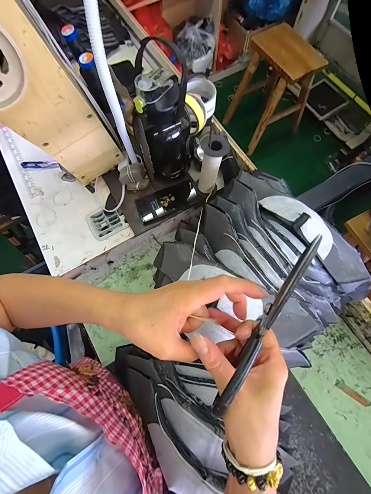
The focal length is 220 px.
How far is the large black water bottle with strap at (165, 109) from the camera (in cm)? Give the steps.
Edge pixels: (161, 37), (161, 182)
Physical size ≈ 31.0 cm
Apparent size = 182 - 37 = 145 px
Distance = focal length * physical size / apparent size = 220 * 31.0 / 145 = 47.0 cm
